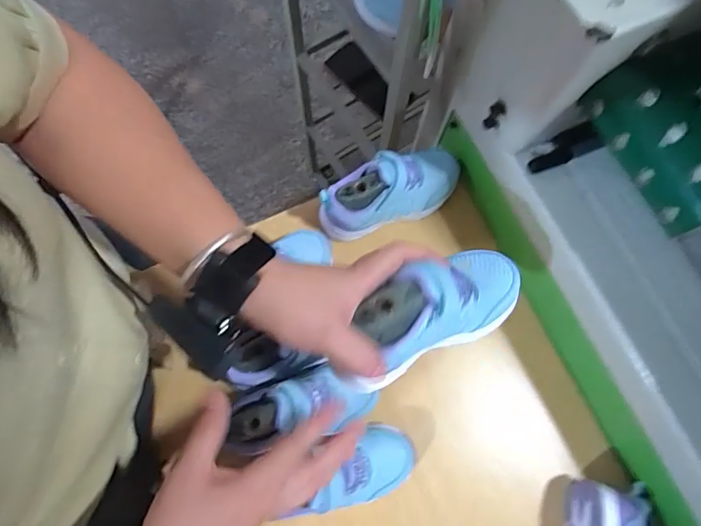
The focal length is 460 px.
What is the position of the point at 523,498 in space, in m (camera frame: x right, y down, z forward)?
(0.194, 0.264, 0.519)

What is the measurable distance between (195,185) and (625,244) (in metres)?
0.39

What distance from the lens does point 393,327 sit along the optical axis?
0.34 meters

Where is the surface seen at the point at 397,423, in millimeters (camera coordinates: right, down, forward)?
(53, 186, 535)

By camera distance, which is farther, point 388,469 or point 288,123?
point 288,123

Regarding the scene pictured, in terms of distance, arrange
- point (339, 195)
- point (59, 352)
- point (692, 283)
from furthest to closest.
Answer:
point (339, 195), point (692, 283), point (59, 352)

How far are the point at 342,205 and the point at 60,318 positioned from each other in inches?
12.73

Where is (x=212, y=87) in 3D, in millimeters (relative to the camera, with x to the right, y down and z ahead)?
(-466, -588, 1532)

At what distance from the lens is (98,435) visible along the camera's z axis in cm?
32.5

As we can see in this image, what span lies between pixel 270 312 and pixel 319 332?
36 mm

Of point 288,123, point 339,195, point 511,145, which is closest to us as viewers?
point 511,145

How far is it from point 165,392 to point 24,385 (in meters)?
0.32

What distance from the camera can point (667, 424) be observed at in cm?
43.8

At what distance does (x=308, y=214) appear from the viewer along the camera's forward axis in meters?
0.59

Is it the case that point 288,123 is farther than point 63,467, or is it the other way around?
point 288,123

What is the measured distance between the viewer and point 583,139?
469mm

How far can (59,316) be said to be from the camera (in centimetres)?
25.9

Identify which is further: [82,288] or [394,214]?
[394,214]

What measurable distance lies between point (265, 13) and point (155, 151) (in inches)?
58.62

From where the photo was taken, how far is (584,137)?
47.0cm

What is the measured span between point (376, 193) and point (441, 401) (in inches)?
9.90

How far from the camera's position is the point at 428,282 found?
33.3 cm

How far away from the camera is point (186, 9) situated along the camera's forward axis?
160.4 centimetres
